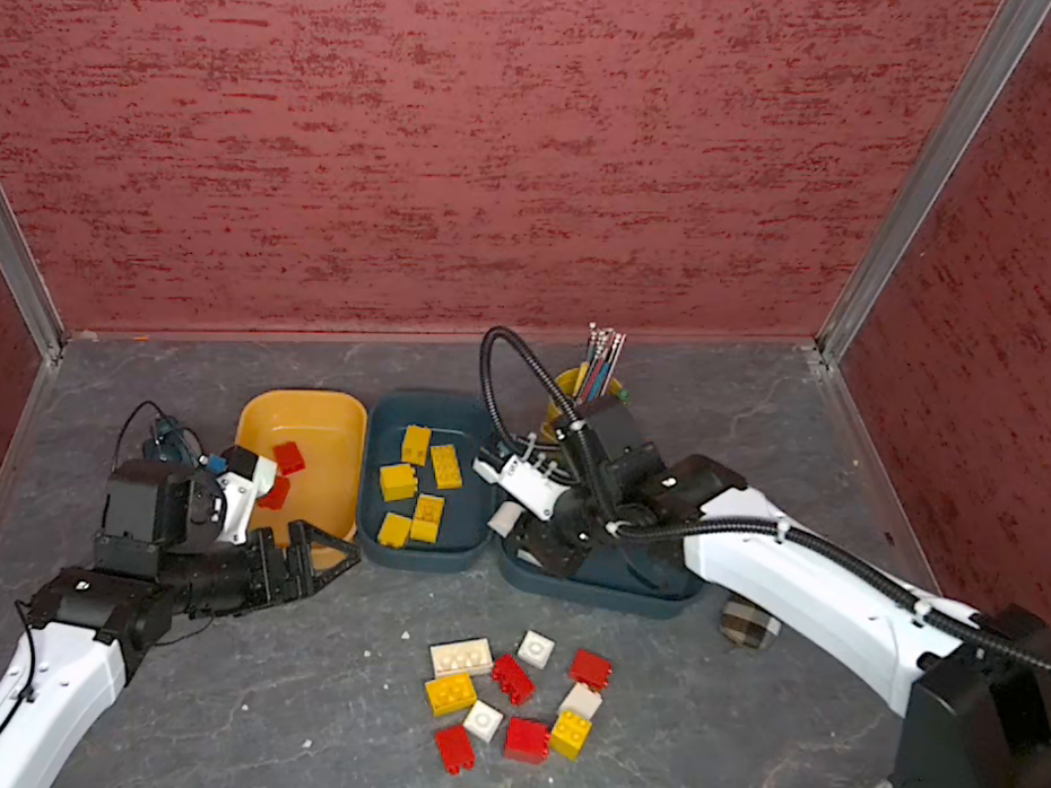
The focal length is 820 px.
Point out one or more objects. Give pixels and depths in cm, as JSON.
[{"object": "small white lego", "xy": [533, 647], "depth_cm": 92.5}, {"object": "red lego", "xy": [528, 744], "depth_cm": 84.9}, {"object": "white lego", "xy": [582, 699], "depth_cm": 88.2}]
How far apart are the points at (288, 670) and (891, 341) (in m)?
0.944
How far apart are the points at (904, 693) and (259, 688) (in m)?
0.633
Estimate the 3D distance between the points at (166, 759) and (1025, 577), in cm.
94.5
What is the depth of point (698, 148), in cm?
103.4
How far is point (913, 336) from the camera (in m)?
1.105
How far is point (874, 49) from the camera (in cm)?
94.1
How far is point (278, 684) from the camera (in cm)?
89.9
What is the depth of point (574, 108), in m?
0.989
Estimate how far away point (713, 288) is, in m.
1.213
